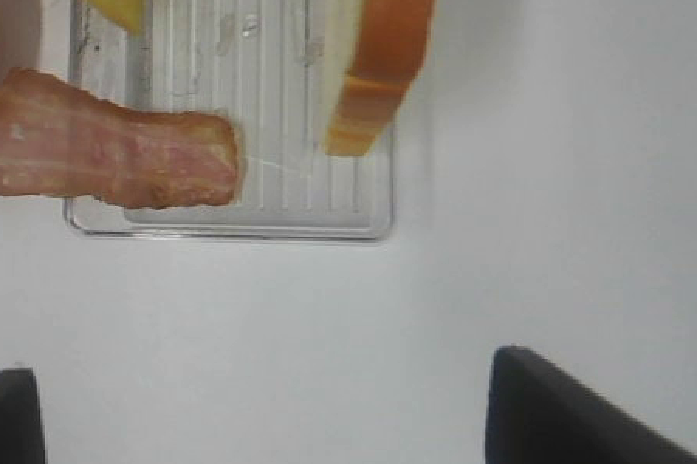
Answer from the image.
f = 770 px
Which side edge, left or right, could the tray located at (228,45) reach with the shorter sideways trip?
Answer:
Left.
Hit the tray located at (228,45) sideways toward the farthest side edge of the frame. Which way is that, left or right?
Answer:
Right.
